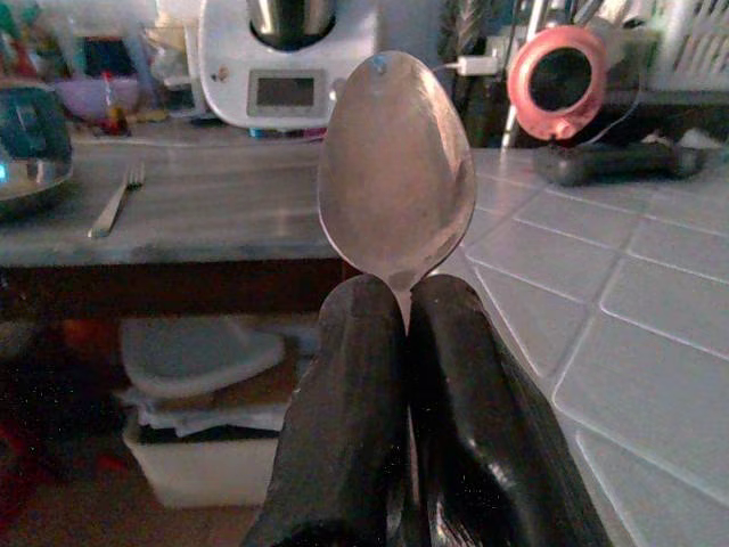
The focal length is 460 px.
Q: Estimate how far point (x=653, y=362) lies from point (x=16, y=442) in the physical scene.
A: Around 42 inches, point to point.
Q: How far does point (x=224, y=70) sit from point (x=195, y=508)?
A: 31 inches
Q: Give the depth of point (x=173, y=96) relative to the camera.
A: 35 inches from the camera.
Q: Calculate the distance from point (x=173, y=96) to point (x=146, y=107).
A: Somewhere around 2 inches.
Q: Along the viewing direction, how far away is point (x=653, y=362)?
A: Looks like 9 inches.
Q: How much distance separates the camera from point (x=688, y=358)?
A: Approximately 9 inches.
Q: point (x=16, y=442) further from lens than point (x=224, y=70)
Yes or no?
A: yes
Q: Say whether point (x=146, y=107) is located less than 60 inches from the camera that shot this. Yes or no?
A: yes
